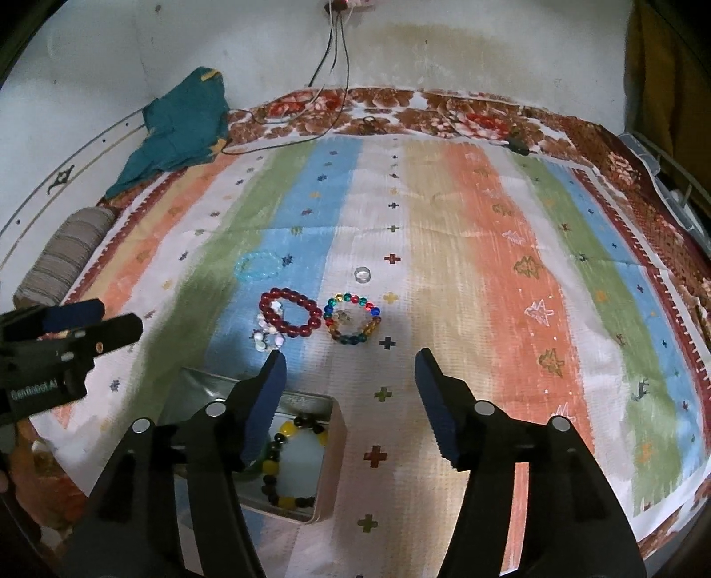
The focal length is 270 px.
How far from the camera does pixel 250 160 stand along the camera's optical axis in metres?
0.604

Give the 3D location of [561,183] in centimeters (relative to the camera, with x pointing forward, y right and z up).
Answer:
(48.3, 50.0, 25.8)

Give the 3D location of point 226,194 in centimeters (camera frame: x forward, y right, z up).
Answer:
(50.1, -26.7, 19.9)

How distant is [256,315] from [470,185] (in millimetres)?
431

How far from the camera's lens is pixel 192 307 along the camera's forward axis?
0.315 meters

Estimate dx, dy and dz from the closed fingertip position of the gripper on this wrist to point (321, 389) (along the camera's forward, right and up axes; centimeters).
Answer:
(11.7, -3.2, -5.7)

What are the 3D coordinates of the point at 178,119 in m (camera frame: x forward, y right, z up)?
(0.685, -0.634, 0.614)

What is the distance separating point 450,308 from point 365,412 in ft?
0.480

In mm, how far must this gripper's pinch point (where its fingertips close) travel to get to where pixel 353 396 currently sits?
124

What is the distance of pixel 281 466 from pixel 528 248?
0.412 meters

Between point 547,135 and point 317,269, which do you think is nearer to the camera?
point 317,269

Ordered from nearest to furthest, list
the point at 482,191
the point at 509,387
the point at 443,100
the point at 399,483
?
the point at 399,483 → the point at 509,387 → the point at 482,191 → the point at 443,100

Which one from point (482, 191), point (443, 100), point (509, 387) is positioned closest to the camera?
point (509, 387)

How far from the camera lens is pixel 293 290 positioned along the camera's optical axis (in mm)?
327

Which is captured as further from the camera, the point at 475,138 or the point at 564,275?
the point at 475,138

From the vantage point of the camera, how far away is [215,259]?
1.227 feet

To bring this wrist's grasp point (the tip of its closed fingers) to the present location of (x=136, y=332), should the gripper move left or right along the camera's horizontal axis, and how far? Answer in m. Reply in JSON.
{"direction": "left", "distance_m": 0.134}

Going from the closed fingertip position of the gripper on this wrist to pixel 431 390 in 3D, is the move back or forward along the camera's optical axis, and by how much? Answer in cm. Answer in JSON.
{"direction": "back", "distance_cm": 3.6}

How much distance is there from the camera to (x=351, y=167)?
52.3cm

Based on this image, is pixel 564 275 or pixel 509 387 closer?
pixel 509 387

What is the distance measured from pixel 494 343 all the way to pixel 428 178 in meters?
0.348

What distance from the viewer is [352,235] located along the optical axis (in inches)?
14.89

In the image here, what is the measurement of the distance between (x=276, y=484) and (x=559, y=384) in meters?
0.292

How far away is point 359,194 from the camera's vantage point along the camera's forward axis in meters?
0.451

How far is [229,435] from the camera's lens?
0.066 m

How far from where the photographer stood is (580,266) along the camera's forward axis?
320 millimetres

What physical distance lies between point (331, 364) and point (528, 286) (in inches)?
10.29
